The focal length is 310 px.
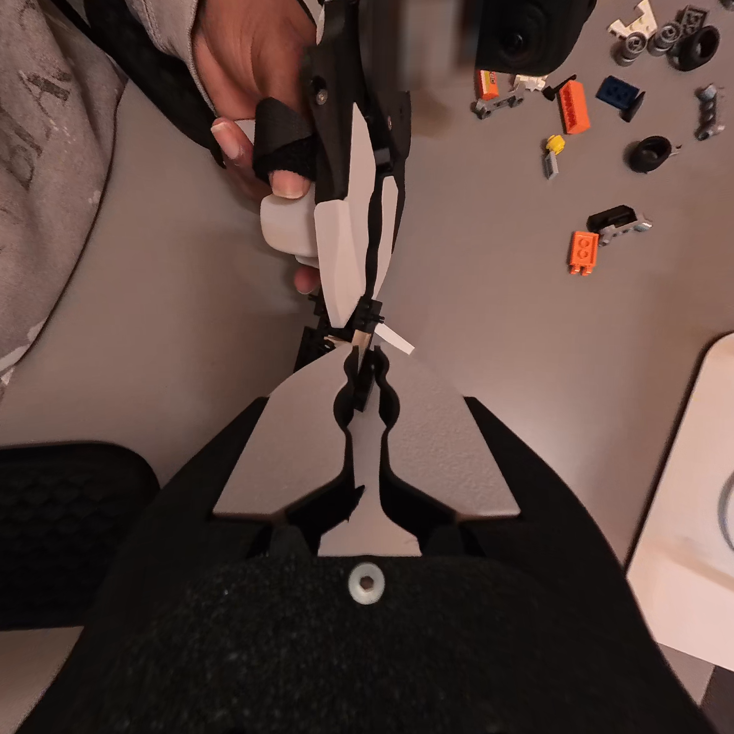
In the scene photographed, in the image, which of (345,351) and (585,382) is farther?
(585,382)

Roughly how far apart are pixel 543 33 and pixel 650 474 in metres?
0.269

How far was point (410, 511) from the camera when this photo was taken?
0.230 feet

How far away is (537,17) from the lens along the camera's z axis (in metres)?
0.124

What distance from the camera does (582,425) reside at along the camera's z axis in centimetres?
22.3

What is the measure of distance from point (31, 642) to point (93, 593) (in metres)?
0.088

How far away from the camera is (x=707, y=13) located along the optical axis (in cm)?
22.0

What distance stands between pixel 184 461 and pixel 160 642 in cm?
22.4

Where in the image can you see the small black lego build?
[314,349]

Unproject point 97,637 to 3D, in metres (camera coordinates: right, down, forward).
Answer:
(-0.041, 0.041, 0.047)

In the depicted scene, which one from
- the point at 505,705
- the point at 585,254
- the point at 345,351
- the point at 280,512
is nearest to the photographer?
the point at 505,705

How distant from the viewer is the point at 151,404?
23.6cm

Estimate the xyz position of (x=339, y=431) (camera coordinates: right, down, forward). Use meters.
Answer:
(-0.007, 0.017, 0.083)

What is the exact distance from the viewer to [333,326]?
0.502 feet

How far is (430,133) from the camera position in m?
0.229

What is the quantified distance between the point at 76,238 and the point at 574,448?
397 mm

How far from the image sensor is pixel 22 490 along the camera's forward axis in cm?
21.7

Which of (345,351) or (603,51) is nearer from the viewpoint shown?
(345,351)

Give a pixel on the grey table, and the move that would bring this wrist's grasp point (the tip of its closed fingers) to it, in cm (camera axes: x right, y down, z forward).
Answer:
(496,317), offset (9.5, -2.8, 8.2)
